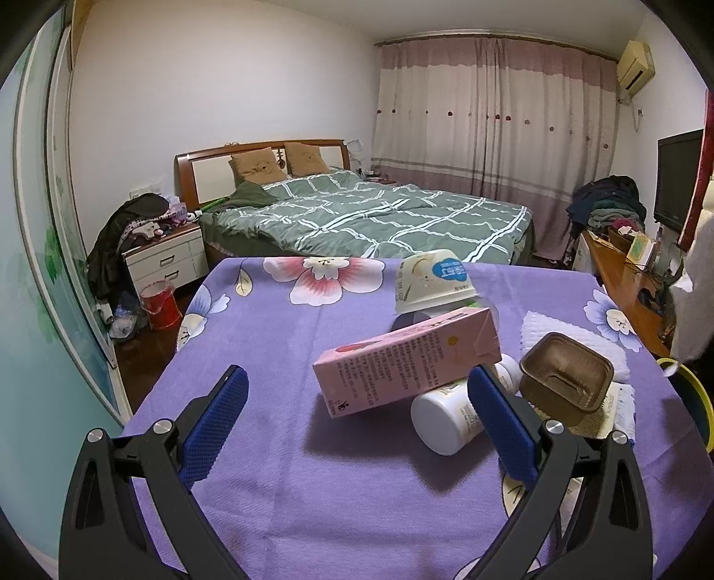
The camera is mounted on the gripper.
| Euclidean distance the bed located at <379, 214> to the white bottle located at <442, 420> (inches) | 52.3 |
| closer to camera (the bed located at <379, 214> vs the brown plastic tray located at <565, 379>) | brown plastic tray |
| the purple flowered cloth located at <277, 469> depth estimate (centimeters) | 15.1 |
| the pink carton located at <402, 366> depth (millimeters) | 164 |
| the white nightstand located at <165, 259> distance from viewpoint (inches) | 58.3 |
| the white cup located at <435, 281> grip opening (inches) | 2.8 |
